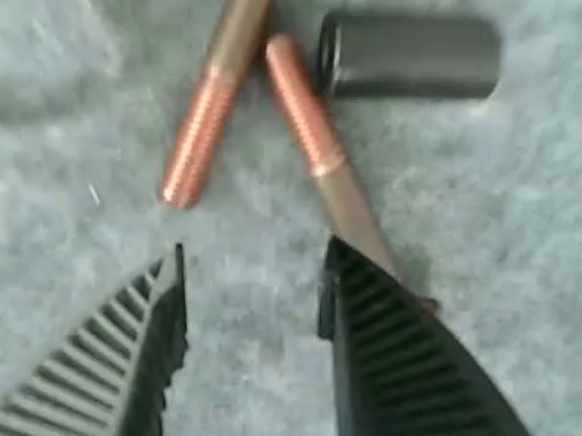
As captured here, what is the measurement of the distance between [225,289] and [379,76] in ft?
0.188

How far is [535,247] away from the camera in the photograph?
15.9 centimetres

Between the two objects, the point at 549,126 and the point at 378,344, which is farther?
the point at 549,126

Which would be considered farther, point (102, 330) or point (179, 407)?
point (179, 407)

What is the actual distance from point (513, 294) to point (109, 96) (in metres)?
0.101

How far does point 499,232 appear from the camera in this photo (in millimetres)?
157

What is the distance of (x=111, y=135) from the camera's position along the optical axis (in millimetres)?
143

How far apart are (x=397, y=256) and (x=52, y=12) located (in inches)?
3.57

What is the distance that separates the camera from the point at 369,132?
149mm

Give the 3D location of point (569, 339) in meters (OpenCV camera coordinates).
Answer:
(0.065, 0.028, 0.165)

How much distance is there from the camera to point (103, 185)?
14.5cm

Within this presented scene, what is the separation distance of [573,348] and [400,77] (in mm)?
80

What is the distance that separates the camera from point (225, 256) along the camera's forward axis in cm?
15.1

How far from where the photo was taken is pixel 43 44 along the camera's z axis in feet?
0.455

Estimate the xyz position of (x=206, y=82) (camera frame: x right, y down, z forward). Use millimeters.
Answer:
(-17, -28, 139)

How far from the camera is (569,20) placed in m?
0.149

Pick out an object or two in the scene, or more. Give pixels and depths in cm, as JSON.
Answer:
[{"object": "black sleeve", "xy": [409, 55], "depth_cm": 13.2}]
